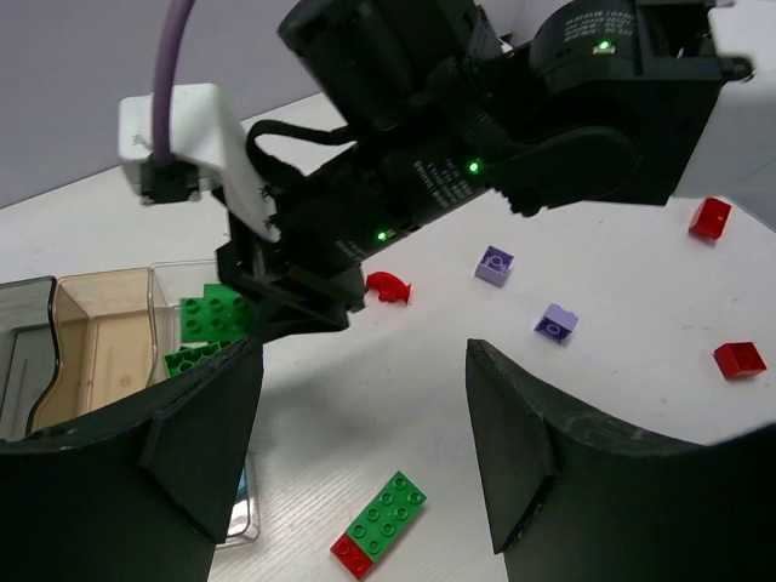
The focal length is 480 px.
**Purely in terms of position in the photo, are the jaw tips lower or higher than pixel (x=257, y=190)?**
lower

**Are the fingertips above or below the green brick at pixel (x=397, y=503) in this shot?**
above

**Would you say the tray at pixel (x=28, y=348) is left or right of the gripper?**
left

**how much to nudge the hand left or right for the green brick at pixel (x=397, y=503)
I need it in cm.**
right by 2.0 cm

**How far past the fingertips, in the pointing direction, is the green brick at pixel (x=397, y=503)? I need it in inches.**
approximately 1.2 in

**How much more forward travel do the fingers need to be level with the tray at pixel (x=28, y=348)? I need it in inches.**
approximately 6.3 in

